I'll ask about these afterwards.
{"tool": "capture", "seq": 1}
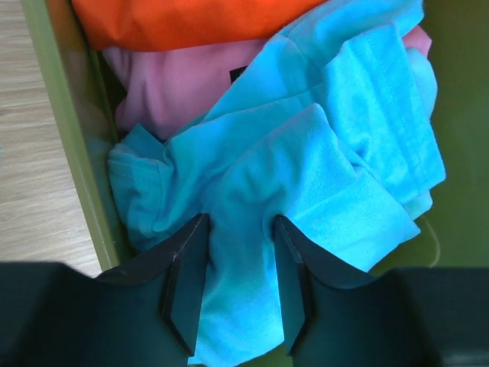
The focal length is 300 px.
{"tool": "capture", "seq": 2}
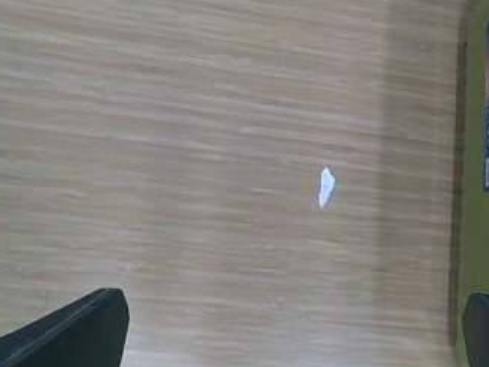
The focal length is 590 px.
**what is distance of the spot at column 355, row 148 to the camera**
44.2 cm

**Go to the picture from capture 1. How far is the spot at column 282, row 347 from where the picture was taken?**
21.9 cm

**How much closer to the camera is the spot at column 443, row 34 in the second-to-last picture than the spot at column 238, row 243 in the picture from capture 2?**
19.3 cm

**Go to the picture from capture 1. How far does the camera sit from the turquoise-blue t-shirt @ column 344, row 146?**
15.7 cm

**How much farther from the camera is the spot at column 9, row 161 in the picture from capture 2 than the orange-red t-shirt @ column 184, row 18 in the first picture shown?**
25.8 cm

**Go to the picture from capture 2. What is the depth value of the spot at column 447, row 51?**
46.7 cm

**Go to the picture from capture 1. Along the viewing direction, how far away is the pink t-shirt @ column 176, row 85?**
18.6 cm

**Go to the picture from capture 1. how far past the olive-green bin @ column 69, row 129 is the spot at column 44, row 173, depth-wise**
14.4 cm

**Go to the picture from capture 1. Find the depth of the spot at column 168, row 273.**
7.8 cm

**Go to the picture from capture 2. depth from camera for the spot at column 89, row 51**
43.6 cm

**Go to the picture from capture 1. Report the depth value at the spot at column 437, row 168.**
18.1 cm

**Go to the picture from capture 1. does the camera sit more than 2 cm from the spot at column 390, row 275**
yep

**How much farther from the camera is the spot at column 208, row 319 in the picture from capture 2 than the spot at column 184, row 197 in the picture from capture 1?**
27.1 cm

